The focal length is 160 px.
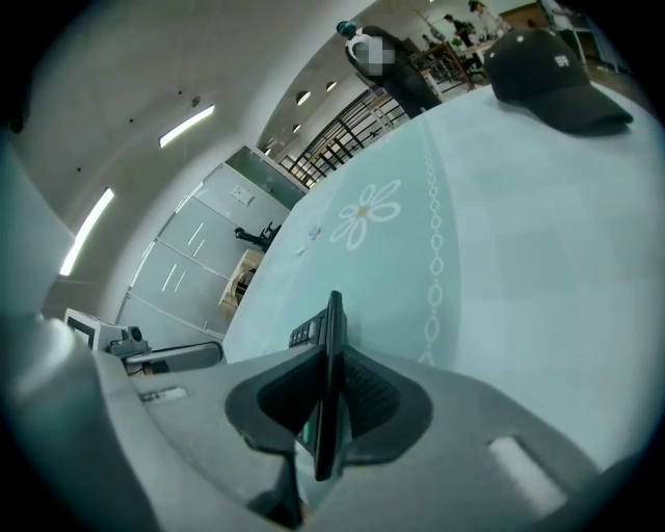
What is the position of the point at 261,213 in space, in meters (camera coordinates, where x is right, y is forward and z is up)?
(-1.620, 3.144, 1.179)

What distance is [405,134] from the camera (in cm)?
30.0

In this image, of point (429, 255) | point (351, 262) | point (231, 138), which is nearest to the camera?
point (429, 255)

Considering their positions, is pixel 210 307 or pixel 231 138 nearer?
pixel 210 307

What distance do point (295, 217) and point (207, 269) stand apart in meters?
2.74

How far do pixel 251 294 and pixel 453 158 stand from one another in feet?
2.09

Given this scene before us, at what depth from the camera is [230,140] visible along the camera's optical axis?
264.9 centimetres

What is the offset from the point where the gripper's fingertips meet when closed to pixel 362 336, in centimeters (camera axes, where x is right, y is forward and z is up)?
(3.2, 3.2, -1.2)

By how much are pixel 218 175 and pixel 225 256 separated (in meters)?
1.77

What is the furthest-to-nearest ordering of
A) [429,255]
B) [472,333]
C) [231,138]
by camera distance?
[231,138]
[429,255]
[472,333]

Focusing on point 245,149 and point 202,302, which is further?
point 245,149

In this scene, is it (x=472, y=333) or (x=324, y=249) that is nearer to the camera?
(x=472, y=333)

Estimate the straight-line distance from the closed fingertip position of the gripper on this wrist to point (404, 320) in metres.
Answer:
0.07

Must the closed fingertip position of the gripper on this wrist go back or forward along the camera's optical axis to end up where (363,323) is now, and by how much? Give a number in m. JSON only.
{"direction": "forward", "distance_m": 0.039}

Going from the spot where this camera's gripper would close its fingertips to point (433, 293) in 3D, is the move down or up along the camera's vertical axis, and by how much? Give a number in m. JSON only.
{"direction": "up", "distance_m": 0.032}

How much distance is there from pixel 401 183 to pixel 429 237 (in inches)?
4.97

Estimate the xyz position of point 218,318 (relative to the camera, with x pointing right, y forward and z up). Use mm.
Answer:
(-2095, 2357, -928)

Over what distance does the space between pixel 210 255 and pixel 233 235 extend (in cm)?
58.3

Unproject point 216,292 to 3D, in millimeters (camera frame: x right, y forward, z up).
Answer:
(-2129, 2397, -458)

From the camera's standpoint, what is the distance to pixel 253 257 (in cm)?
204.9

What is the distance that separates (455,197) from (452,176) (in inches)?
1.66

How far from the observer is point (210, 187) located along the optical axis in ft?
7.99

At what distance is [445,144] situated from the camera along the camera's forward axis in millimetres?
177

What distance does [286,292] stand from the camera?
31.1 centimetres

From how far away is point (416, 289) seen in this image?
12.4cm

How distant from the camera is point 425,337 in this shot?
0.10 metres

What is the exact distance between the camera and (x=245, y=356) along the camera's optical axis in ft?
0.99
